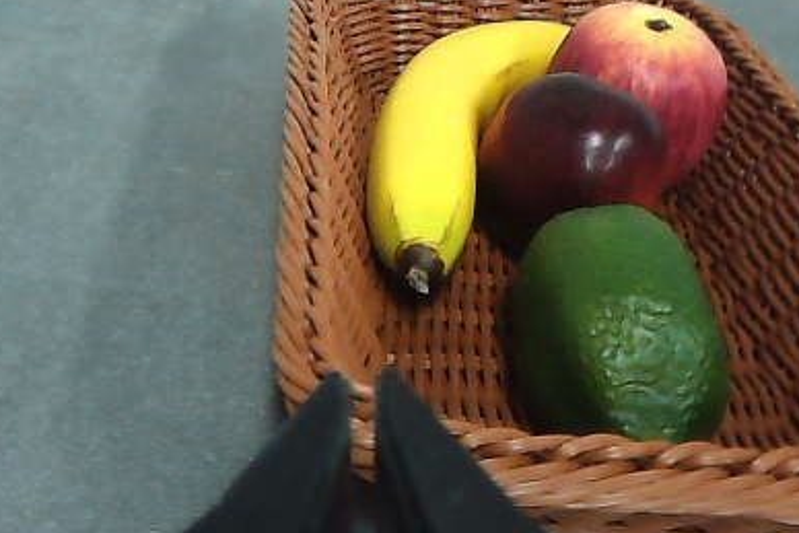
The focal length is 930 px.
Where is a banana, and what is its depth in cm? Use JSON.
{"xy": [435, 151], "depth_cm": 31.2}
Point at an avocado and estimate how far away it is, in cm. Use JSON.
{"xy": [620, 328], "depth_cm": 24.1}
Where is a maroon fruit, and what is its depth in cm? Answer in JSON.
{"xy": [569, 147], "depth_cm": 30.8}
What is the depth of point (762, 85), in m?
0.369
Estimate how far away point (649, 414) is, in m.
0.230
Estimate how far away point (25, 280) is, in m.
0.305
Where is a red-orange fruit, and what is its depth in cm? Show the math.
Position in the image: (647, 64)
Edges: (593, 15), (711, 141)
Size in the image = √((711 - 593)² + (141 - 15)²) = 173 px
Real size ≈ 6.6 cm
Depth = focal length × real size / size in the image = 930 × 6.6 / 173 = 35.5 cm
